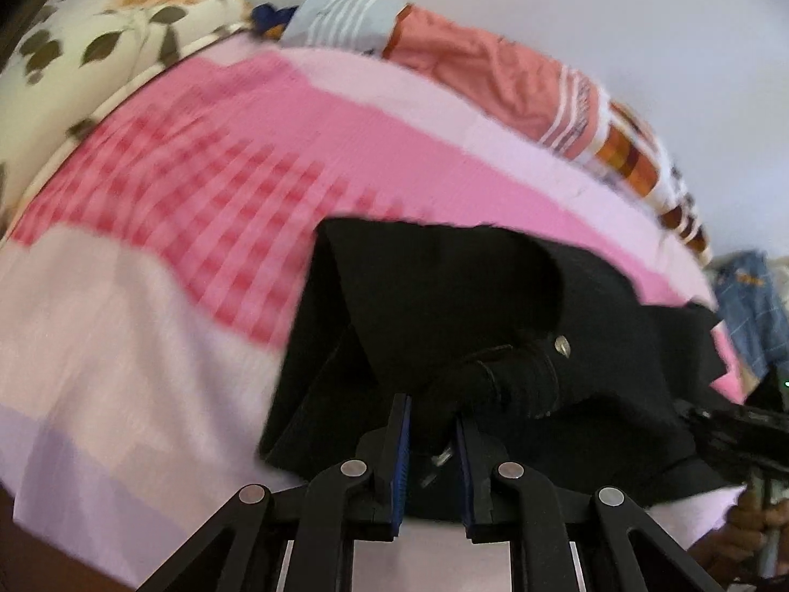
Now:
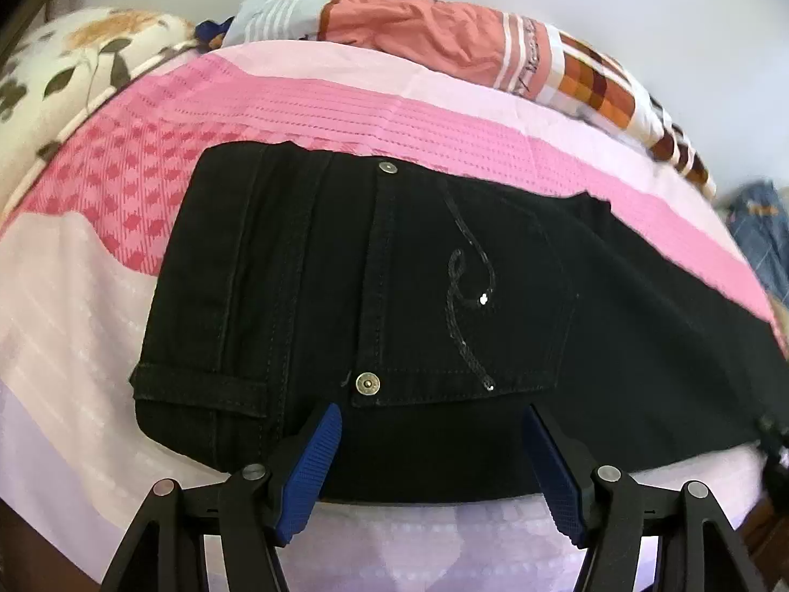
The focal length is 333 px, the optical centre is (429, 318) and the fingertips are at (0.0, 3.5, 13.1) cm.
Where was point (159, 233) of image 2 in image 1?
[251, 287]
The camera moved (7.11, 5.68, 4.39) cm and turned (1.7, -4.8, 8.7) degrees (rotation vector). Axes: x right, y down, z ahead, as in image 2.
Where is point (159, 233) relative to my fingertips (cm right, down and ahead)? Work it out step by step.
Same point in image 1: (251, 287)
Lens distortion: too large to triangulate
Depth by eye ≈ 15.3 cm
Right of the camera ≈ -17.0 cm
Down from the camera ≈ -5.3 cm
Offset = (right, down, depth) - fingertips = (-17.0, -5.3, 15.3) - (0.0, 3.5, 13.1) = (-17.0, -8.8, 2.2) cm
Between the fingers? no
